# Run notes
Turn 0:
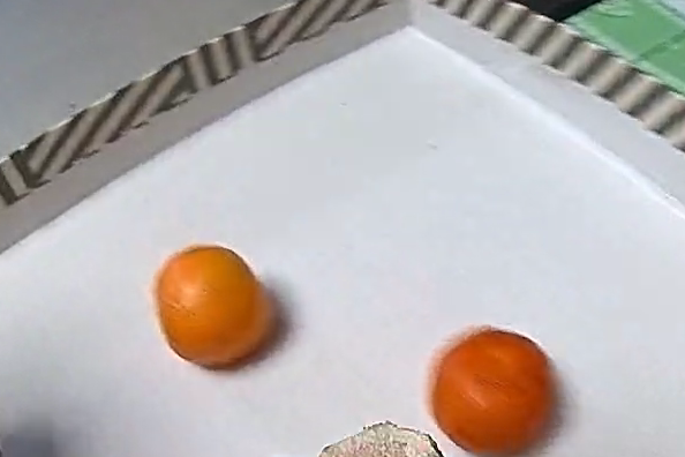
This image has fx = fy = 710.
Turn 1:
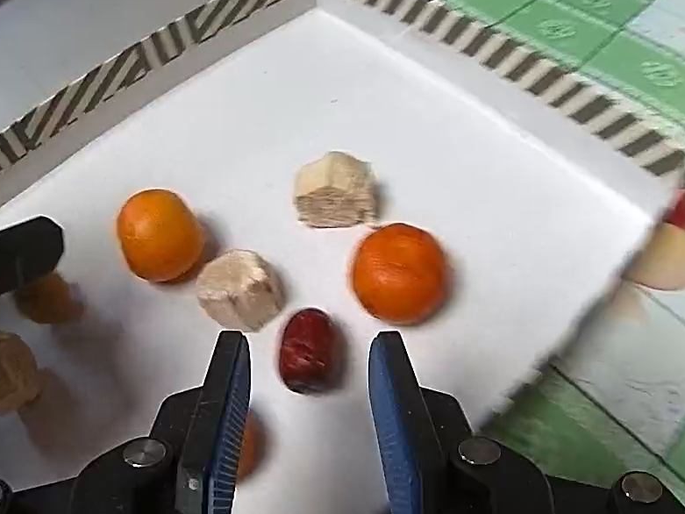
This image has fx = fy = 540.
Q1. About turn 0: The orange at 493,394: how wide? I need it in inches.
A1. Approximately 1.4 in.

